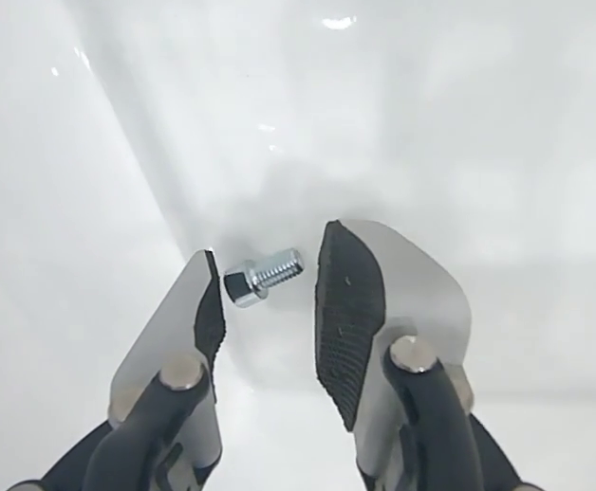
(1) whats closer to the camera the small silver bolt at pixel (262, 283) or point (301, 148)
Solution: point (301, 148)
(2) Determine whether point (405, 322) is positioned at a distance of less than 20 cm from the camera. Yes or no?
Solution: Yes
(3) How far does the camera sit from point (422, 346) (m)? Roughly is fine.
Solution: 0.09
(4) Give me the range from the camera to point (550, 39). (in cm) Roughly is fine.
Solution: 9
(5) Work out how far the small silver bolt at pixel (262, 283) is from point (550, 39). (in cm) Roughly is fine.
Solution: 10
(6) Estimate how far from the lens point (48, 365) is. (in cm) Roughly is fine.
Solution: 20
